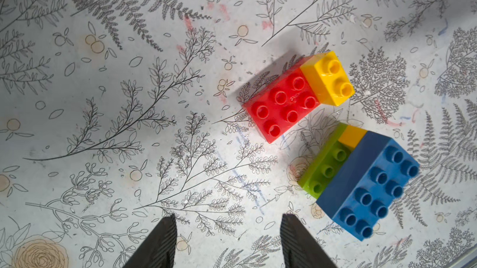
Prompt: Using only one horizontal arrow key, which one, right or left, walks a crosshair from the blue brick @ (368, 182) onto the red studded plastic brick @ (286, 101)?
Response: left

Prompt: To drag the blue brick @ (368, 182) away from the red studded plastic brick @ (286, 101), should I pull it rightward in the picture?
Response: yes

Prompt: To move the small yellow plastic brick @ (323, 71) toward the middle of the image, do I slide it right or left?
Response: left

